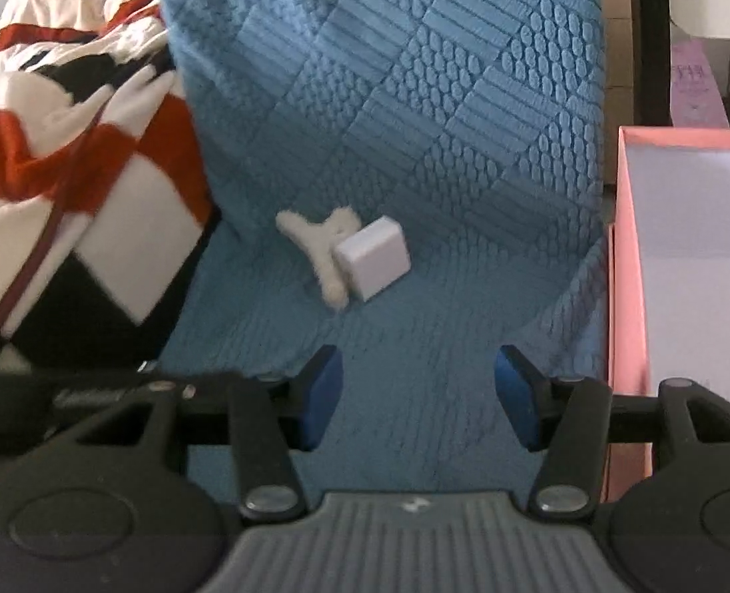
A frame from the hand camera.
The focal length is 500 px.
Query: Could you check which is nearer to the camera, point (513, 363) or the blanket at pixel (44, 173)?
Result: Point (513, 363) is closer to the camera.
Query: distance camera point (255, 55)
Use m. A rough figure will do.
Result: It's about 0.37 m away.
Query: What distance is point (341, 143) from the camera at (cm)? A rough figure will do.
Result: The depth is 40 cm.
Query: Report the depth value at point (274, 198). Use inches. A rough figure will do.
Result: I'd estimate 18 in.
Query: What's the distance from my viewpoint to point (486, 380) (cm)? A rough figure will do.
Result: Roughly 32 cm.
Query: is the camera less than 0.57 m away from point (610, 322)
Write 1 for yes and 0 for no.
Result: 1
